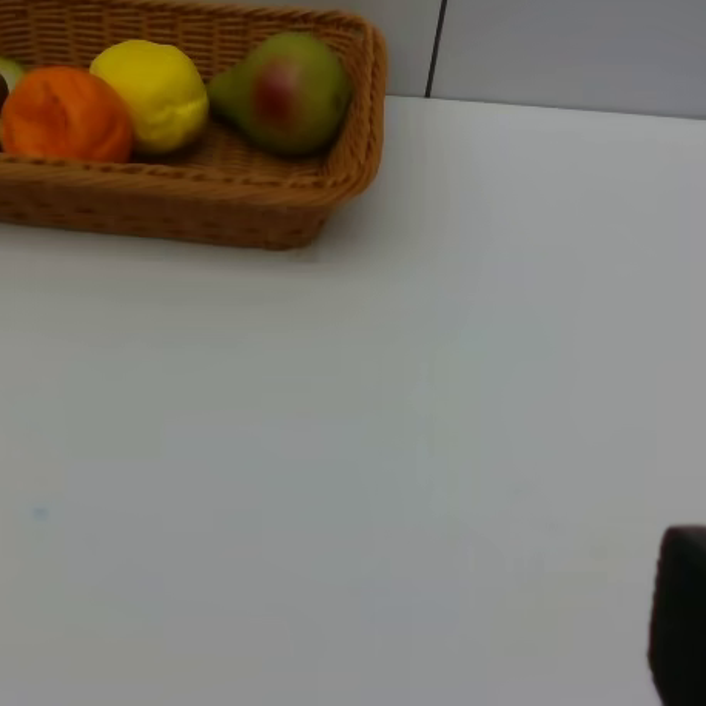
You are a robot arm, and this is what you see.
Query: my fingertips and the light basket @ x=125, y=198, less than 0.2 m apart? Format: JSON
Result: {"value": false}
